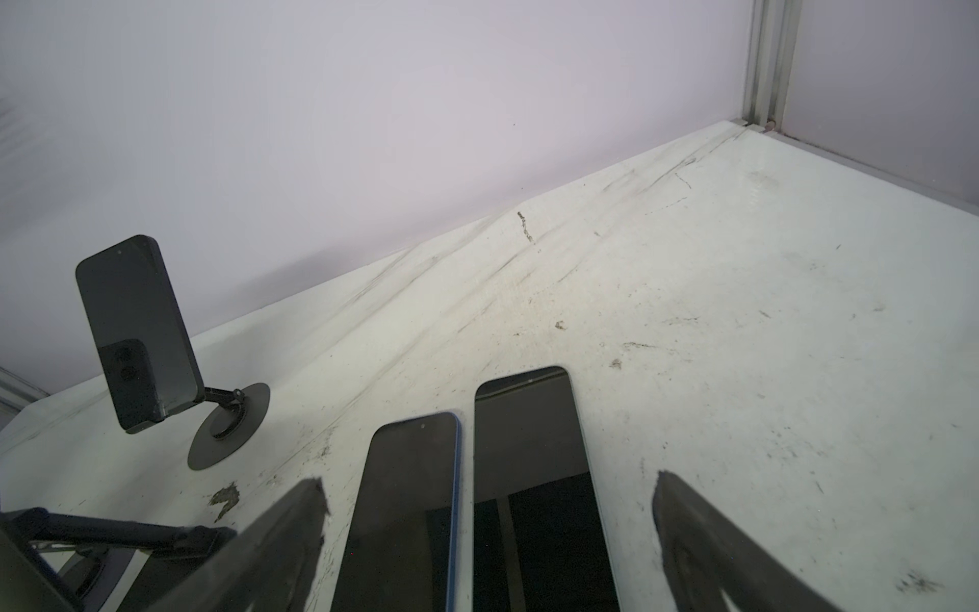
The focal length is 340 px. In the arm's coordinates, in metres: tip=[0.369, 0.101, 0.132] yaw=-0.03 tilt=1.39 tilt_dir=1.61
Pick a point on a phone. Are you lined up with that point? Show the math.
Phone: at (399, 551)
Spot straight below the gripper: (568, 600)
Error right in the picture ≈ -0.092 m
Error up in the picture ≈ 0.028 m
Picture right, in the arm's axes = (cos(yaw), sin(yaw)) = (cos(-0.03), sin(-0.03)) = (1.000, -0.030)
Picture up, in the arm's axes = (-sin(yaw), cos(yaw)) = (0.030, 1.000)
Move = error right · picture right + error up · picture up = -0.092 · (1.000, -0.030) + 0.028 · (0.030, 1.000) = (-0.091, 0.031) m
Target = tip + move = (0.369, 0.101) + (-0.091, 0.031) = (0.278, 0.132) m
Distance to move = √((-0.091)² + 0.031²) = 0.096 m
Lined up (within 0.02 m)? 0.096 ≥ 0.02, so no
